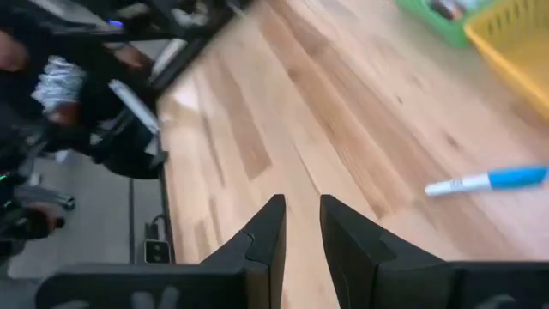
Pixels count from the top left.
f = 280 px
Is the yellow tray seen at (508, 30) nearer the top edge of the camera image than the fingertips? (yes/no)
Yes.
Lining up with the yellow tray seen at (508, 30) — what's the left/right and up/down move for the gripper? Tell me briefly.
20 centimetres right and 7 centimetres up, roughly.
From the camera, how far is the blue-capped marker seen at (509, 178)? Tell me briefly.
23 centimetres from the camera.
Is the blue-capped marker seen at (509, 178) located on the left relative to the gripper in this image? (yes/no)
no
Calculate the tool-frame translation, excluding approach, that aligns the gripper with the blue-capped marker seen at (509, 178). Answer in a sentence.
Move the gripper 19 centimetres right and 4 centimetres down.
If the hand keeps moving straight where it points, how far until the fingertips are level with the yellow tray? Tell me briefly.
Looks like 18 centimetres.
